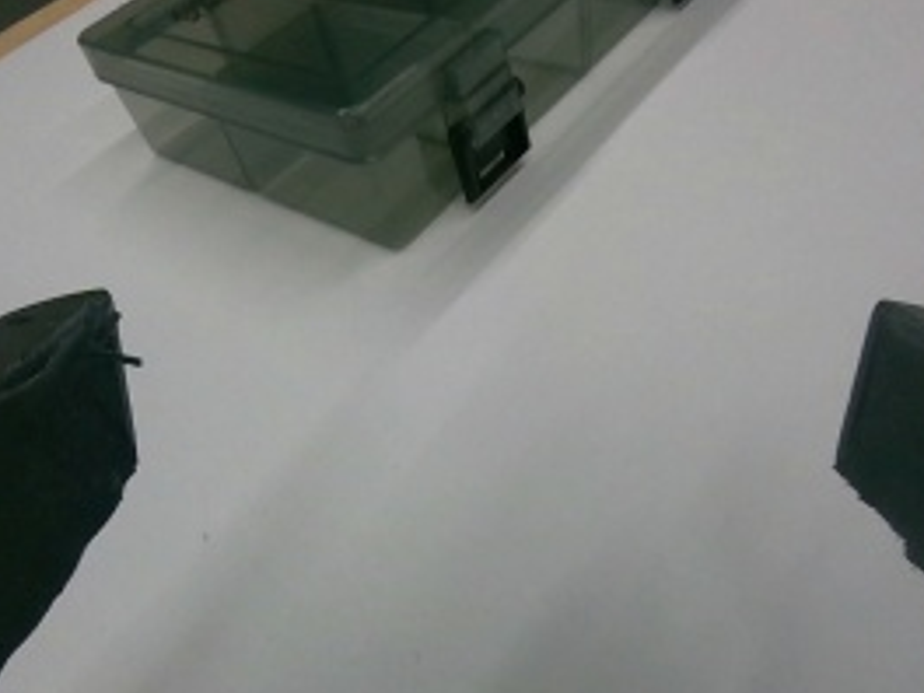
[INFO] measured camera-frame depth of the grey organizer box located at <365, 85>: 0.186 metres
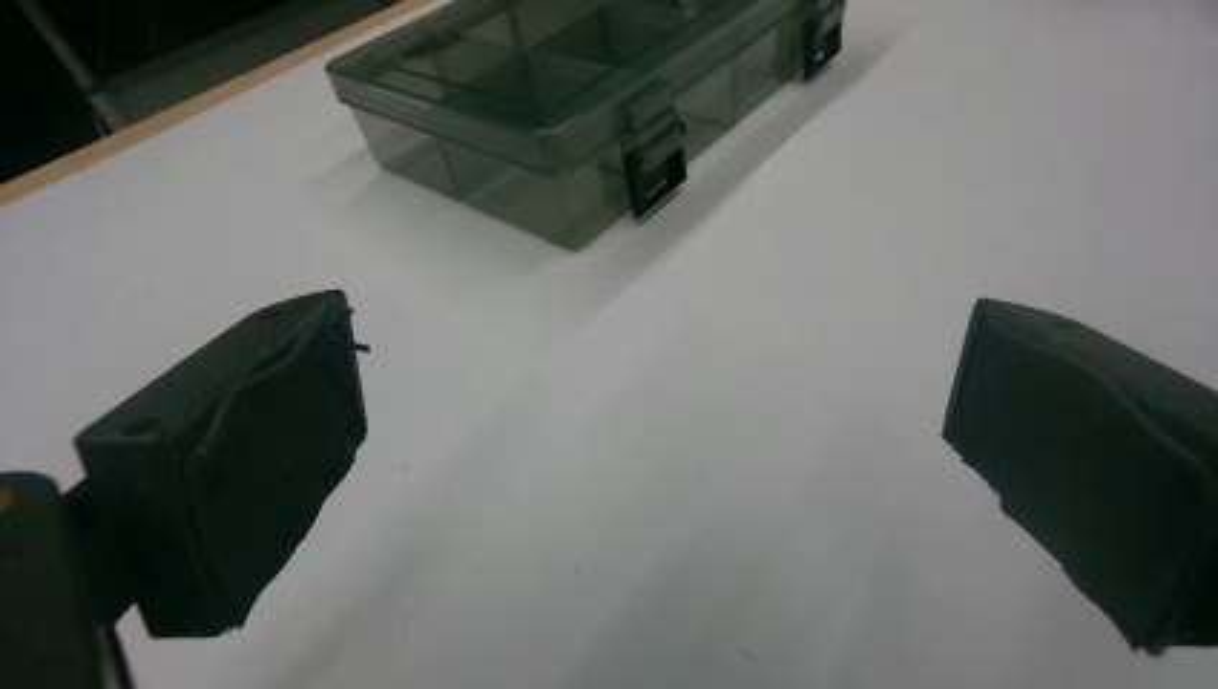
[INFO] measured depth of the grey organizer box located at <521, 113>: 0.195 metres
